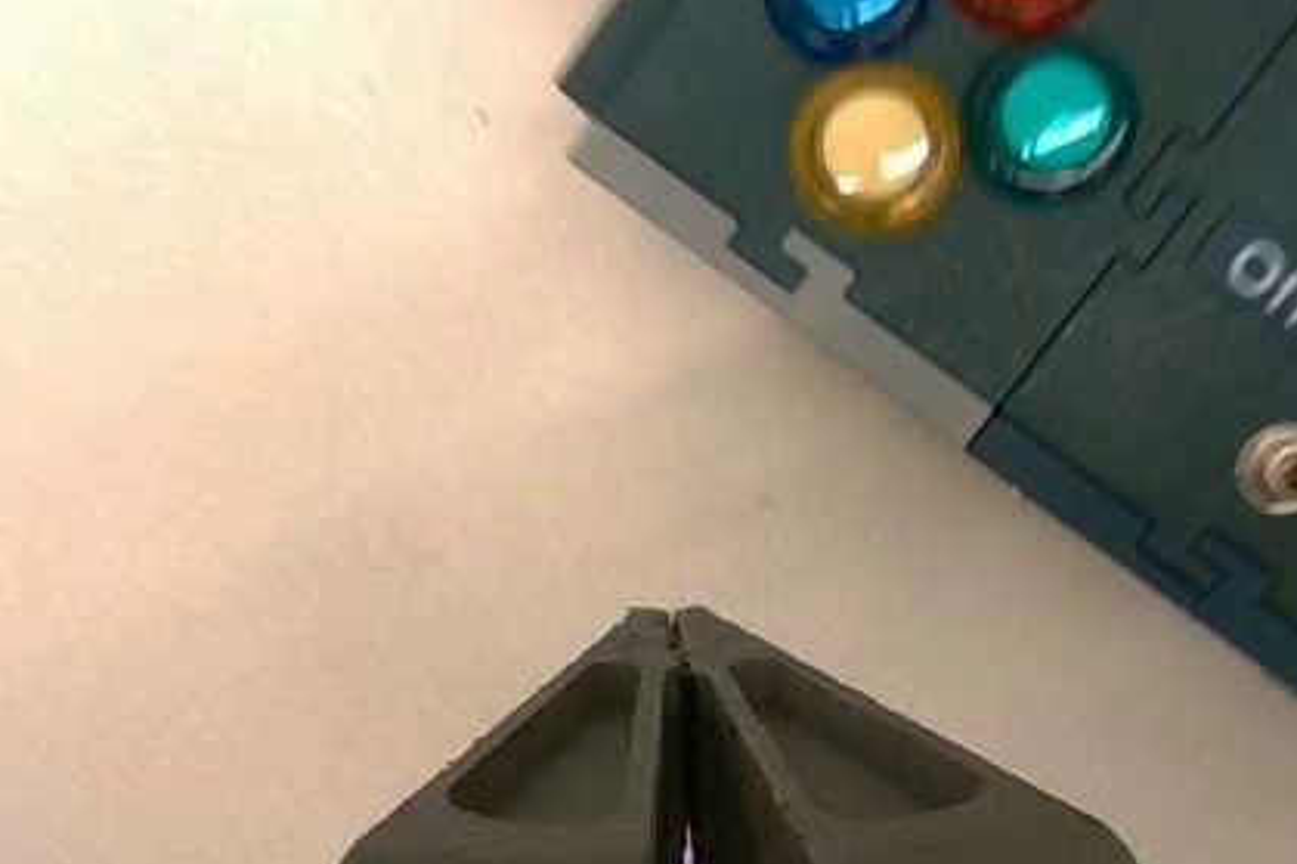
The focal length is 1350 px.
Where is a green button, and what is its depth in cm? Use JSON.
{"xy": [1060, 116], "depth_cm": 24.4}
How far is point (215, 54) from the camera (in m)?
0.365
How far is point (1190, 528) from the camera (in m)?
0.253
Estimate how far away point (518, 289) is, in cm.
35.8
